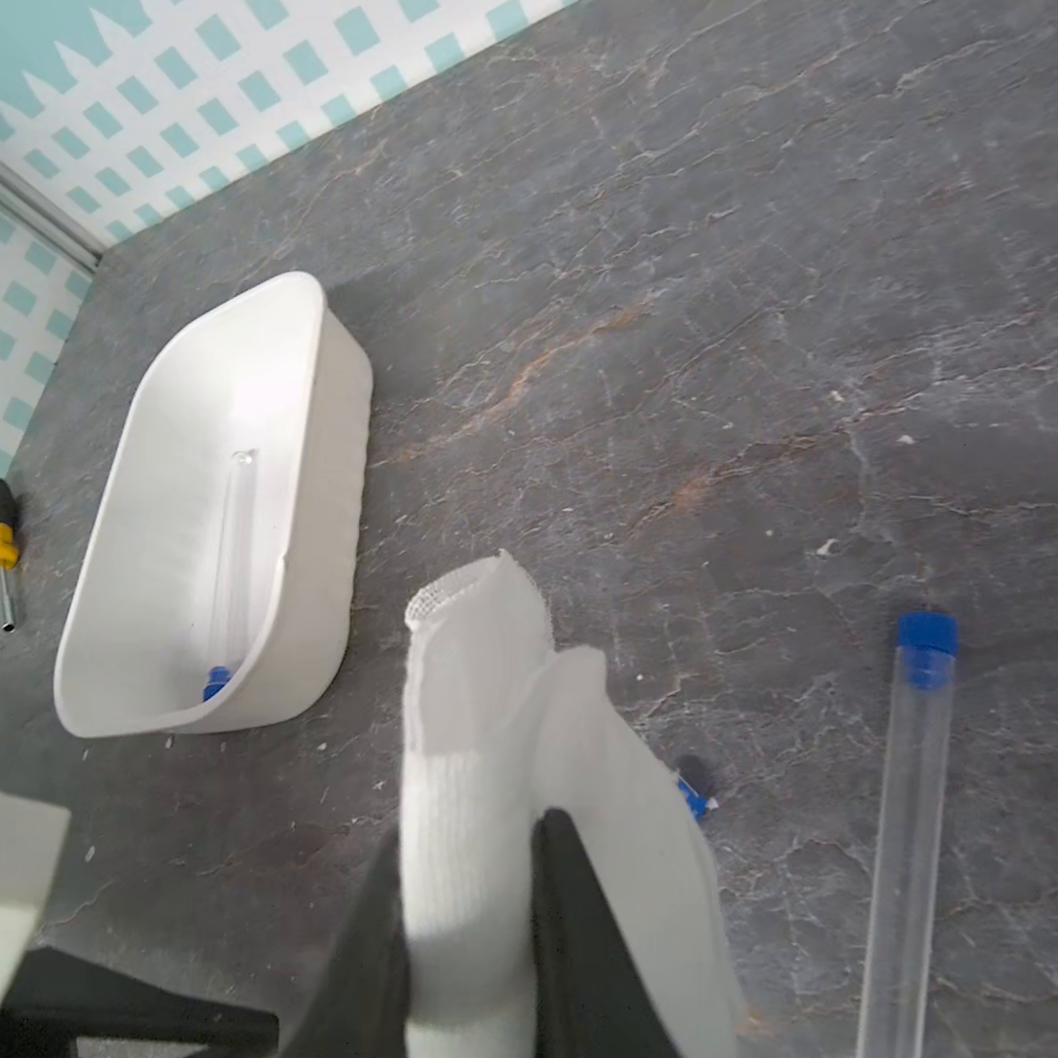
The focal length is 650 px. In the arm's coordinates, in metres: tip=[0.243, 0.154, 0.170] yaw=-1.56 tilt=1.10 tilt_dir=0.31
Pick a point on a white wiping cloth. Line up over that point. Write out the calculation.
White wiping cloth: pixel (493, 763)
Going straight down, the gripper lands at: (724, 908)
Gap right in the picture ≈ 0.015 m (measured in the arm's xy plane; from this camera angle, the point appears left of the landing spot)
Gap up in the picture ≈ 0.009 m
Picture right, in the arm's axes = (cos(yaw), sin(yaw)) = (cos(-1.56), sin(-1.56)) = (0.011, -1.000)
Picture up, in the arm's axes = (-sin(yaw), cos(yaw)) = (1.000, 0.011)
Move = gap right × picture right + gap up × picture up = 0.015 × (0.011, -1.000) + 0.009 × (1.000, 0.011) = (0.009, -0.015) m
New position = tip + move = (0.243, 0.154) + (0.009, -0.015) = (0.252, 0.139) m
Length of the move = √(0.009² + (-0.015)²) = 0.017 m
Lined up already (within 0.02 m)? 0.017 < 0.02, so yes
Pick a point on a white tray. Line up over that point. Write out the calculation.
White tray: pixel (260, 382)
Going straight down, the gripper lands at: (724, 908)
Gap right in the picture ≈ -0.251 m
Gap up in the picture ≈ 0.299 m
Picture right, in the arm's axes = (cos(yaw), sin(yaw)) = (cos(-1.56), sin(-1.56)) = (0.011, -1.000)
Picture up, in the arm's axes = (-sin(yaw), cos(yaw)) = (1.000, 0.011)
Move = gap right × picture right + gap up × picture up = -0.251 × (0.011, -1.000) + 0.299 × (1.000, 0.011) = (0.296, 0.254) m
New position = tip + move = (0.243, 0.154) + (0.296, 0.254) = (0.539, 0.408) m
Length of the move = √(0.296² + 0.254²) = 0.390 m
Lined up already (within 0.02 m)? 0.390 ≥ 0.02, so no
